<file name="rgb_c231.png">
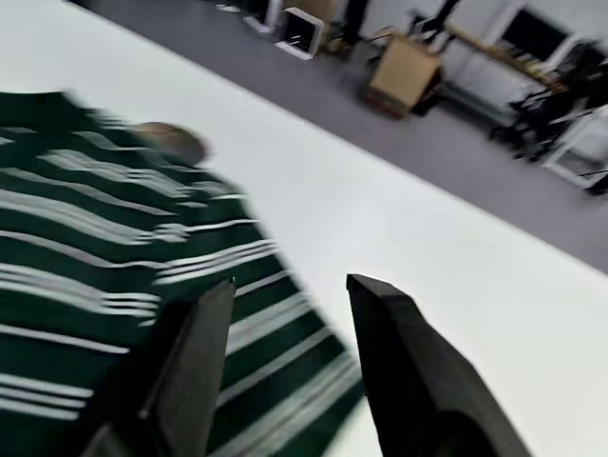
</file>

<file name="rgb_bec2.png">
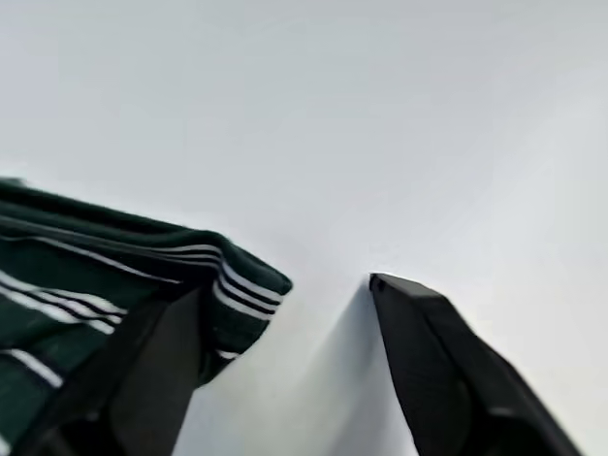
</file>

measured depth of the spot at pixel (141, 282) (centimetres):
9.0
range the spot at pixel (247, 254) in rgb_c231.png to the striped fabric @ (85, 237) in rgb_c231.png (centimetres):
9.2
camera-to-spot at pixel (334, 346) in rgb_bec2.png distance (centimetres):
9.4
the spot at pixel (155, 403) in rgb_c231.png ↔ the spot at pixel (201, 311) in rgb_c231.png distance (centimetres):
2.5
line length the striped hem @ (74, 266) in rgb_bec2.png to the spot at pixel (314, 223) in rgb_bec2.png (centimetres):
7.9
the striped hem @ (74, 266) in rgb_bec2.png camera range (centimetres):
9.2
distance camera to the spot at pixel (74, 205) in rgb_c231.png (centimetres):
17.3
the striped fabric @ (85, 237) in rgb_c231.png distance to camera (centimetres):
16.4
